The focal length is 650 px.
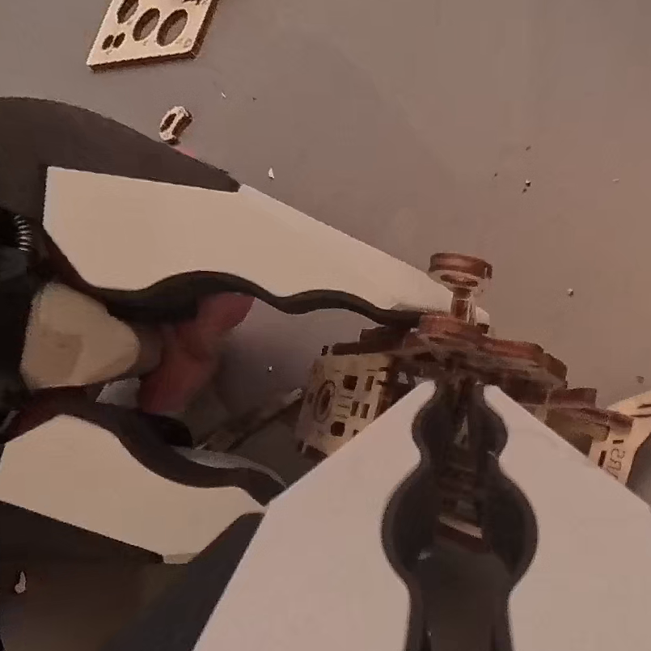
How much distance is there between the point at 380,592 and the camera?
76mm

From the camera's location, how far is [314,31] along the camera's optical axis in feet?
1.049

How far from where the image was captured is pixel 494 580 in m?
0.167

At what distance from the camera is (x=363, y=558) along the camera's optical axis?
8.3 centimetres

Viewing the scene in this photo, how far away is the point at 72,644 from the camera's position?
0.262 meters

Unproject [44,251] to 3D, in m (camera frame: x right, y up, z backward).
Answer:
(-0.061, 0.014, -0.176)

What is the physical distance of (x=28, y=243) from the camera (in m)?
0.172

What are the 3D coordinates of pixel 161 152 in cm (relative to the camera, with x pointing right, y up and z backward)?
(-3.2, 3.5, -16.4)

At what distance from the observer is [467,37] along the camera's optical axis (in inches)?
10.24

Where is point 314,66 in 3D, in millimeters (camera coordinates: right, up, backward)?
(2, 105, -310)

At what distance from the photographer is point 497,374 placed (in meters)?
0.144

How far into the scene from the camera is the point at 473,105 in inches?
9.64
